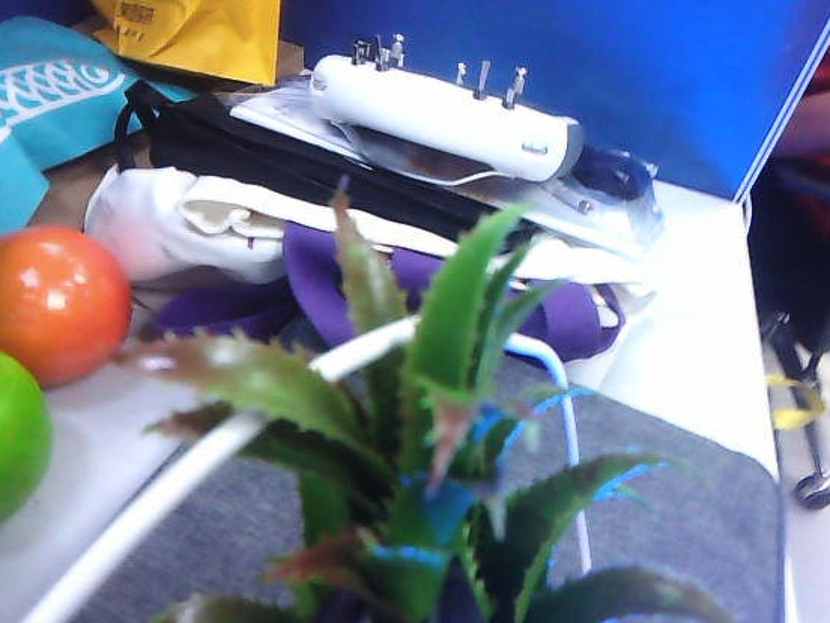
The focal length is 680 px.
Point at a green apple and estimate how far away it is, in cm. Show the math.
Pixel: (15, 425)
Opposite edges: (16, 361), (16, 510)
Span in the image = 510 − 361 = 149 px
True span ≈ 6.4 cm
Depth = focal length × true span ÷ span in the image = 680 × 6.4 ÷ 149 = 29.2 cm
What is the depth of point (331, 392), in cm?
8.8
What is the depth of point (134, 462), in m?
0.32
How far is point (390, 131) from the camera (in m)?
0.43
